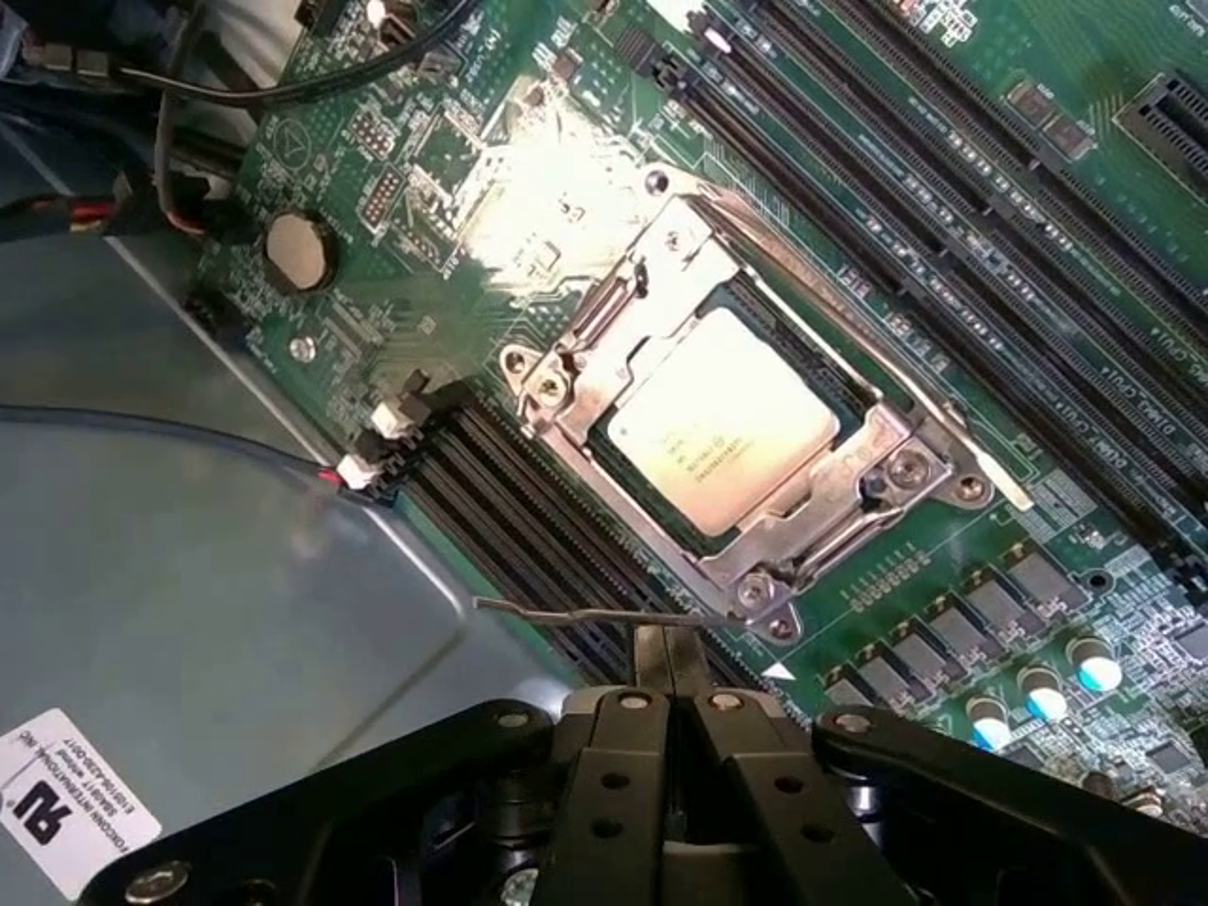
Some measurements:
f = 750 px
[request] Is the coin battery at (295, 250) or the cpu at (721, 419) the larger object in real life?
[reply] The cpu
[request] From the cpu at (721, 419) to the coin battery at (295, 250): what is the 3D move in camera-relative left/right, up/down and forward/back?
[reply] Left by 0.109 metres; up by 0.048 metres; forward by 0.034 metres
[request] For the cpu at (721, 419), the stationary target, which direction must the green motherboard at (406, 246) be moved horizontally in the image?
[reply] Right
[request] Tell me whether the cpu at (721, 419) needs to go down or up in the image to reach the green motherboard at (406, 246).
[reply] Up
